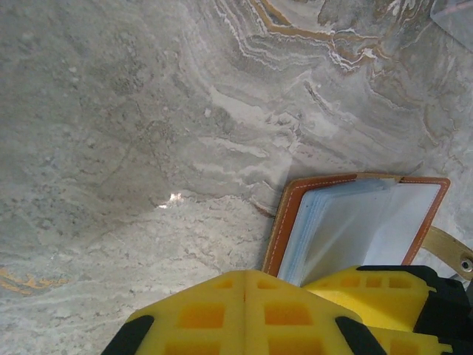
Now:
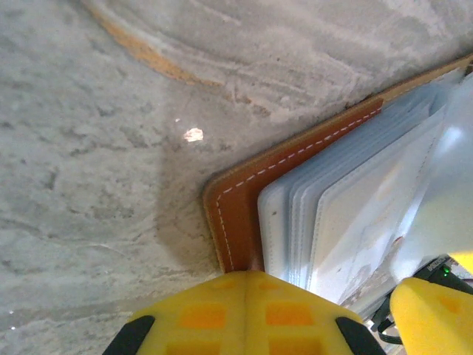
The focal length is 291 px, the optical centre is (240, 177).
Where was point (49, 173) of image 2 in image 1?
[230, 250]
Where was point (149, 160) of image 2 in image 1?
[256, 244]
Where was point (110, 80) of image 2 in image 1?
[253, 221]
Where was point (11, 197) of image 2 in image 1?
[218, 258]
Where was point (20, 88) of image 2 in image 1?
[233, 226]
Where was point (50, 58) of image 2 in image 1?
[242, 217]
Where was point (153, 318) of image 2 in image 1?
on the gripper
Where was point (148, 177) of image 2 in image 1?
[254, 251]
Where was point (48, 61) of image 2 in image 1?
[241, 218]
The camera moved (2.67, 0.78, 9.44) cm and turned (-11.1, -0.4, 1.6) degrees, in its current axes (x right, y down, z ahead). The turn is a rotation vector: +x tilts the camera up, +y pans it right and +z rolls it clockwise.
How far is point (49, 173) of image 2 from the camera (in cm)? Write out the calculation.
Match in image 1: (230, 250)
Lens distortion: small
Without the rotation = (230, 250) rotated by (11.1, 0.4, -1.6) degrees = (234, 192)
Parallax in x = 234 - 49 = 185 px
Pixels from centre = 234 - 240 = -6 px
Depth = (focal length * move right - pixels from centre * move ahead) / parallax = (291 * 2.67 - (-6) * 9.44) / 185 = (776.97 - (-56.64)) / 185 = 833.61 / 185 = 4.5 cm
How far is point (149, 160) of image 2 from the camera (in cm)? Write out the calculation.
Match in image 1: (256, 244)
Lens distortion: small
Without the rotation = (256, 244) rotated by (11.1, 0.4, -1.6) degrees = (259, 186)
Parallax in x = 259 - 149 = 110 px
Pixels from centre = 259 - 240 = 19 px
Depth = (focal length * move right - pixels from centre * move ahead) / parallax = (291 * 2.67 - 19 * 9.44) / 110 = (776.97 - 179.36) / 110 = 597.61 / 110 = 5.4 cm
